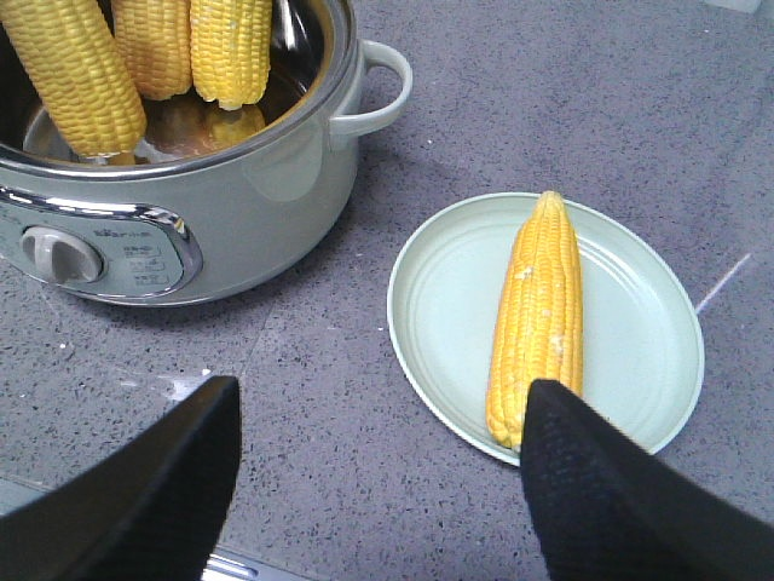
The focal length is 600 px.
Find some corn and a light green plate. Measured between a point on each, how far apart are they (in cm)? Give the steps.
Corn: at (538, 329), depth ≈ 34.5 cm
Light green plate: at (643, 345), depth ≈ 38.7 cm
Difference in the image plane ≈ 7.9 cm
Depth difference = 38.7 − 34.5 = 4.2 cm
Straight-line distance = √(difference in the image plane² + depth difference²) = √(7.9² + 4.2²) = 8.9 cm
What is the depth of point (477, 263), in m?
0.416
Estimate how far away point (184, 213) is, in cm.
30.0
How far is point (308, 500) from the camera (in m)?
0.333
